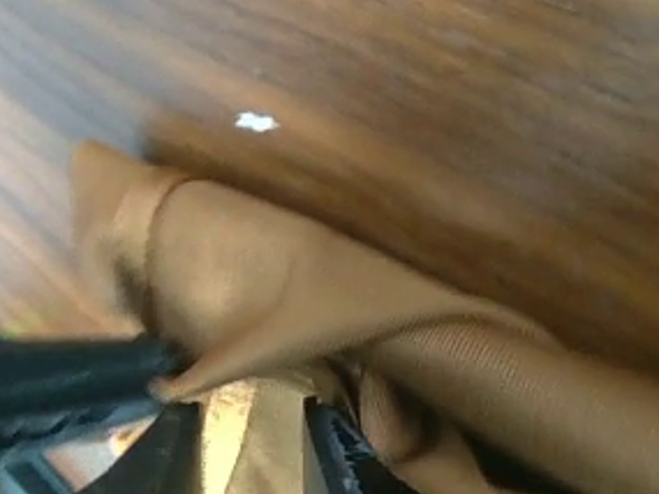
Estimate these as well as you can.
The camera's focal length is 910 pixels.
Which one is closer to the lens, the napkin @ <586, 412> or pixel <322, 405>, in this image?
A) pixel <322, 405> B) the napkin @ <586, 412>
B
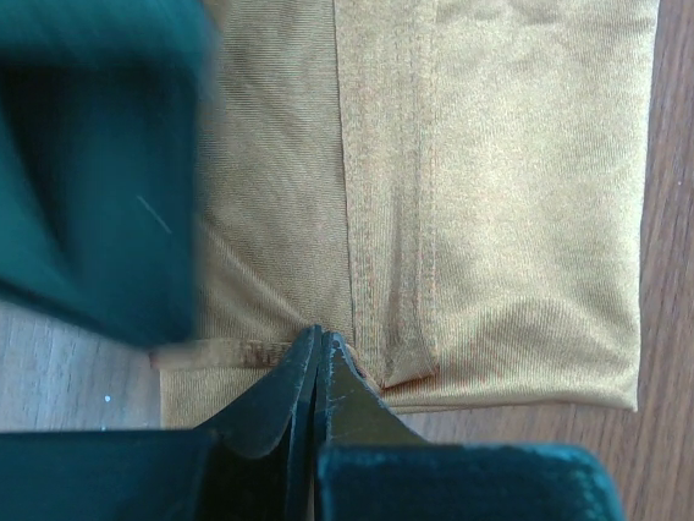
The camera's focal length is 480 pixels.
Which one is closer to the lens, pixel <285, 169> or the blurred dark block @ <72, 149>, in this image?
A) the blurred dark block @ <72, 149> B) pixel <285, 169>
A
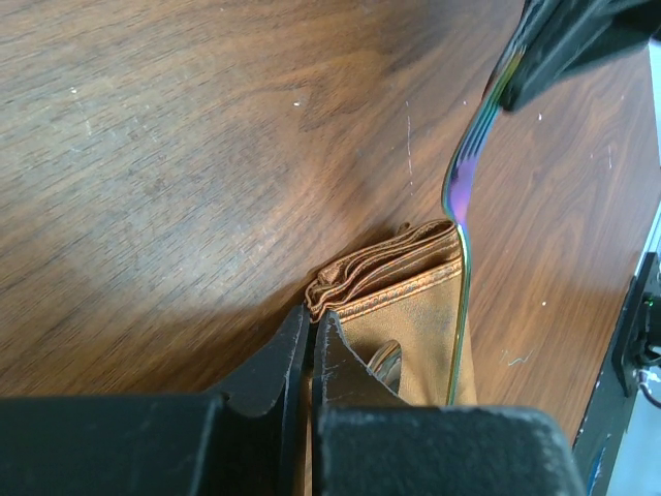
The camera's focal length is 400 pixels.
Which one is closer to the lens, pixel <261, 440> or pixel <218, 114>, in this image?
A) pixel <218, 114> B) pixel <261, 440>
B
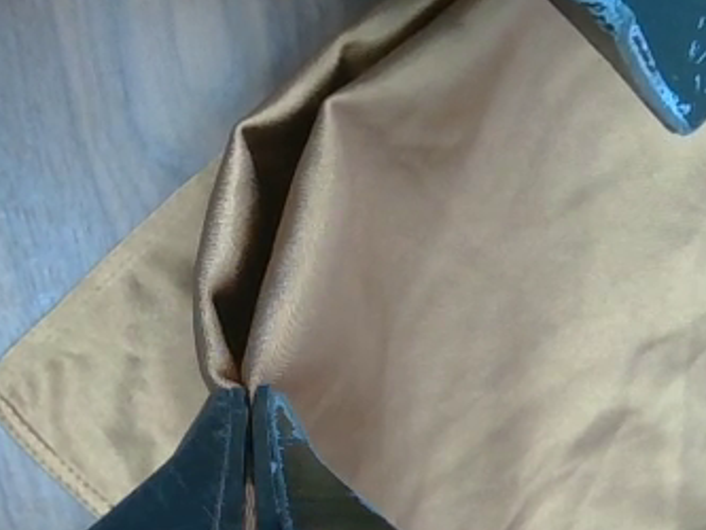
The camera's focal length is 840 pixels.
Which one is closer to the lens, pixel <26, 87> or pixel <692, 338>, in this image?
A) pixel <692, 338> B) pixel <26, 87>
B
